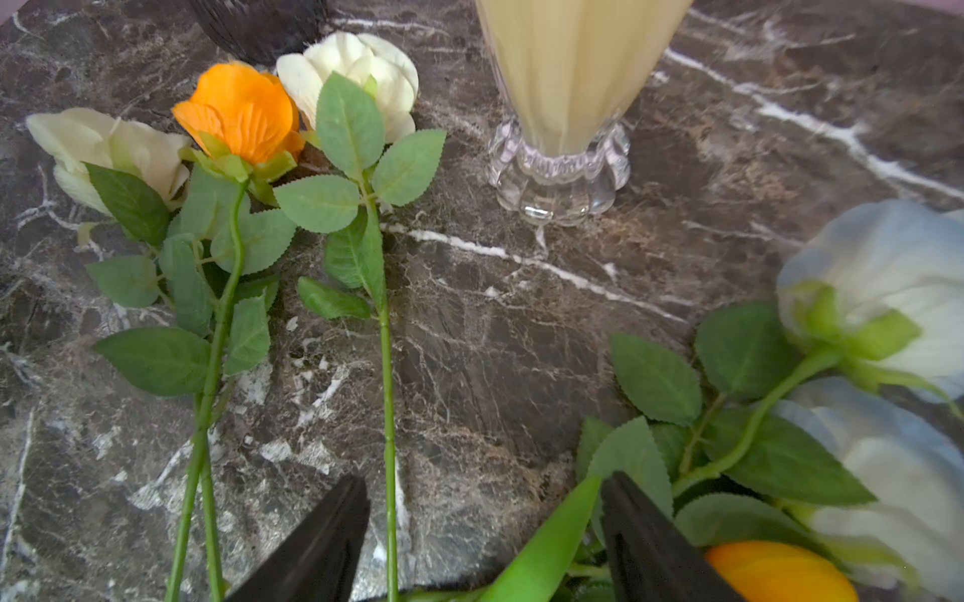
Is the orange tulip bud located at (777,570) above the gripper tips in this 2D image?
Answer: no
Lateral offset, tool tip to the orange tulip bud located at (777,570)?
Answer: 10.6 centimetres right
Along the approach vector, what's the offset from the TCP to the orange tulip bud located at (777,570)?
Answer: 0.6 centimetres
